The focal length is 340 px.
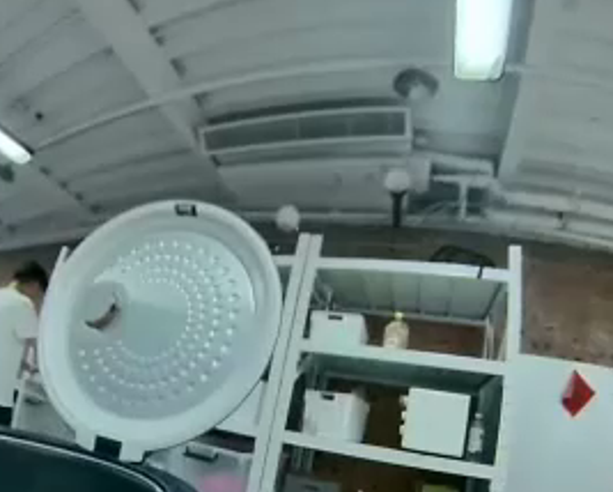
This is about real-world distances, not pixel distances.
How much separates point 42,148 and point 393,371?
3.400m

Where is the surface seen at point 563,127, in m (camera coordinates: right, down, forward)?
(1.452, -0.789, 1.852)

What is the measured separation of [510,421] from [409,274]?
77.9 cm

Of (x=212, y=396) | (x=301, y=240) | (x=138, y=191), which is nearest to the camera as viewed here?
(x=212, y=396)

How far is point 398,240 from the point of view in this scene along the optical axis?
8.005 ft

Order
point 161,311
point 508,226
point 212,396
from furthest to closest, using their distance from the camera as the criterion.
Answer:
point 508,226
point 161,311
point 212,396

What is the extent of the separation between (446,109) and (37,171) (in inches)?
137.71

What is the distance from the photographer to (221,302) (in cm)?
33.8

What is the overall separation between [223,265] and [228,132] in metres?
1.994

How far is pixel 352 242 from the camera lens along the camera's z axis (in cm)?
252.6

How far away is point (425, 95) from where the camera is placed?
155.4 centimetres

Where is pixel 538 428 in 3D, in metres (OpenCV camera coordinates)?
(0.956, 0.664, 1.108)

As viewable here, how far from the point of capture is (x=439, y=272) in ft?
5.036

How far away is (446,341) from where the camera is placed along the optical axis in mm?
1937

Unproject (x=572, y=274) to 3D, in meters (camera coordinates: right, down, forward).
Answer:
(1.743, 0.070, 2.014)

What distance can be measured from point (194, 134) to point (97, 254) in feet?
7.066

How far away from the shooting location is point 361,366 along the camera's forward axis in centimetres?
163.7

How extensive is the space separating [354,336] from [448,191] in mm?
1280

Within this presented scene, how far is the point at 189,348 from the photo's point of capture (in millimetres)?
313

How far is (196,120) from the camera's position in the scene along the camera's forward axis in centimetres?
234.5

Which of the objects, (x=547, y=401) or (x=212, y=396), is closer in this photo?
(x=212, y=396)

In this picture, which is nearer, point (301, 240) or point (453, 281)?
point (453, 281)

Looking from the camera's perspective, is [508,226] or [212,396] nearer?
[212,396]
